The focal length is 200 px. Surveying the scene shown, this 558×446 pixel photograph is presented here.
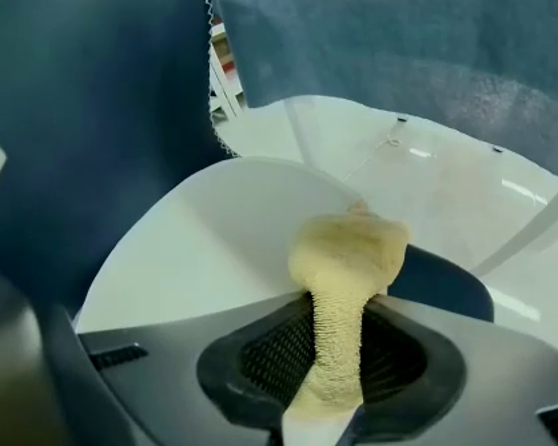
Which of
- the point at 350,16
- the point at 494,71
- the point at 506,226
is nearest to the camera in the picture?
the point at 494,71

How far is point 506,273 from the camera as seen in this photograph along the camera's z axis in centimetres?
34.9

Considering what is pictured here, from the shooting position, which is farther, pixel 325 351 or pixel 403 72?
pixel 403 72

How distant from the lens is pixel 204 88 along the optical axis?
9.04 inches

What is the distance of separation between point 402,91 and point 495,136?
0.11m

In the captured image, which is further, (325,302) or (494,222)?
(494,222)

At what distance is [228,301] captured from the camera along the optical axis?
159mm

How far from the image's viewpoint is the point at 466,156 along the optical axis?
579mm

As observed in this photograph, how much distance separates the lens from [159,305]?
182 millimetres

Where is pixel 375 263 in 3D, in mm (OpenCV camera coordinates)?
(51, 24, 101)

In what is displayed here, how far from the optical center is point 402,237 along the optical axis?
113 mm

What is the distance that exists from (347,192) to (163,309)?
0.650 feet

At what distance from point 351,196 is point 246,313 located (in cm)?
12.8

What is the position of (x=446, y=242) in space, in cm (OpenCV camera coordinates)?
(49.4, 7.6, 47.5)

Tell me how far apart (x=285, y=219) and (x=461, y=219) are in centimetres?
65.0

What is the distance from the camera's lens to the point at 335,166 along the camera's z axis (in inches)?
30.74

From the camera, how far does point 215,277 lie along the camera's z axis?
17.5 centimetres

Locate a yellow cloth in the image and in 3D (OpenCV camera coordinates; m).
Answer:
[341, 289], at (0.029, 0.033, 0.096)
